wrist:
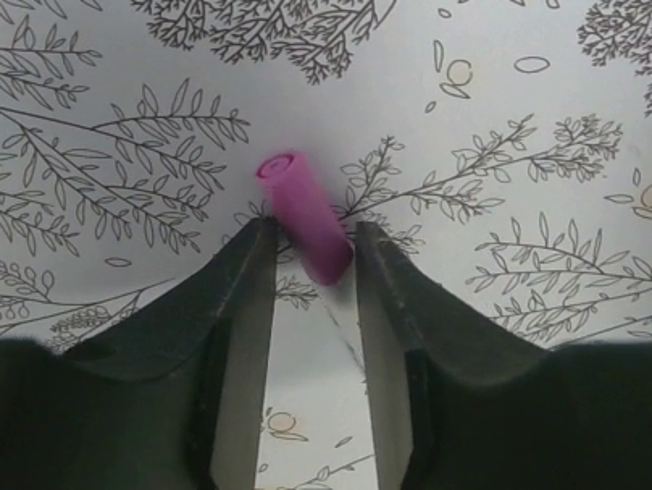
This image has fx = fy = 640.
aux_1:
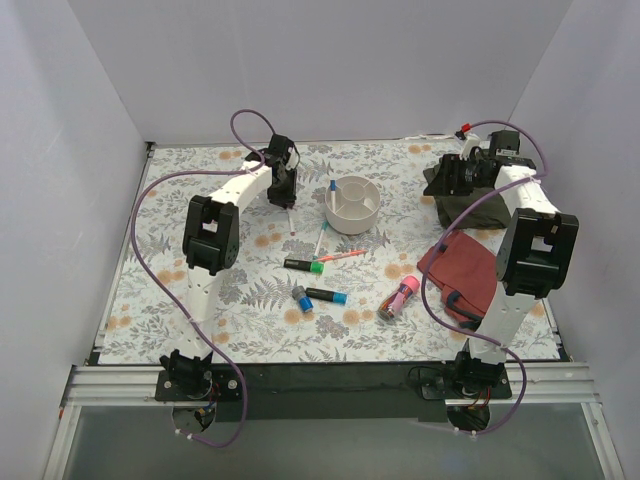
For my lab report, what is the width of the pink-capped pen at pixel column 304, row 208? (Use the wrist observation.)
1.2 centimetres
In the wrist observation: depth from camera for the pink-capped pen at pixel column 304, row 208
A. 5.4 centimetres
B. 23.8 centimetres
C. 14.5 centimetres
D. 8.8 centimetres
C
